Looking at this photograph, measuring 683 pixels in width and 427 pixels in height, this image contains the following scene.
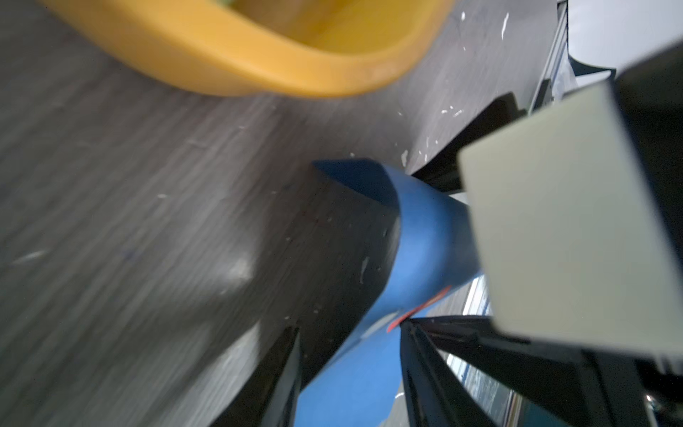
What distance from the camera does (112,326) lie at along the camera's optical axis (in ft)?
0.232

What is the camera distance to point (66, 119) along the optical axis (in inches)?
2.40

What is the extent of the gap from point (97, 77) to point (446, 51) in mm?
201

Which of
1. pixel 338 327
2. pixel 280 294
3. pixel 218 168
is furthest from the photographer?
pixel 338 327

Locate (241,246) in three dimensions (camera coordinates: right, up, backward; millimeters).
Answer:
(-41, -15, -94)

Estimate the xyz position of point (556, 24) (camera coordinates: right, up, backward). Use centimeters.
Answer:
(38.9, 31.6, -44.0)

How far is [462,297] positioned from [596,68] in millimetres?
640

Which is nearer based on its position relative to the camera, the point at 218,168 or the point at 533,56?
the point at 218,168

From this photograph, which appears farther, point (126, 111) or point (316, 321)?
point (316, 321)

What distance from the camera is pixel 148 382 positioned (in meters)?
0.078

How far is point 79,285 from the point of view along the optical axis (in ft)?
0.214

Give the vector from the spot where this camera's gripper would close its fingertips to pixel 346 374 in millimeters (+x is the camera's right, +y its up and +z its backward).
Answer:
(0, -40, -43)

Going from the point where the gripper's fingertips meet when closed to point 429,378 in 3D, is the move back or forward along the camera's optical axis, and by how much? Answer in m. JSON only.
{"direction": "back", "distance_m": 0.029}

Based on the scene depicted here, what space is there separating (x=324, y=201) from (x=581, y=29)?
72.1 cm

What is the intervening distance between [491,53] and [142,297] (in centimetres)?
32.0

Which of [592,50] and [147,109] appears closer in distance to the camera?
[147,109]

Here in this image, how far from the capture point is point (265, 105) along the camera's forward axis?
9.4 centimetres

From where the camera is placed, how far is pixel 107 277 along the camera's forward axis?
69 mm

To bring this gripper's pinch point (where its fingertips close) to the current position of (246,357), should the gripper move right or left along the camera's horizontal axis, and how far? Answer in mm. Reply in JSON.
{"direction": "left", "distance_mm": 42}

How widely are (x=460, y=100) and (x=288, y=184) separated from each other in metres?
0.177

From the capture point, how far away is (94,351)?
2.70 inches

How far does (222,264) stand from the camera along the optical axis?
0.090m

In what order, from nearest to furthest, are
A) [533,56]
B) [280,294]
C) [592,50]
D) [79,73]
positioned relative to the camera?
[79,73] → [280,294] → [533,56] → [592,50]

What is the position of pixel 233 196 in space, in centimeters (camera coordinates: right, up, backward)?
(-4.2, 0.3, -9.0)

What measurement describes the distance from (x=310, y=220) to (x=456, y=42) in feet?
0.605

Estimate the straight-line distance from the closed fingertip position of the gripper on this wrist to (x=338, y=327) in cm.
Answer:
4.2

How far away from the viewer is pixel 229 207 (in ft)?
0.294
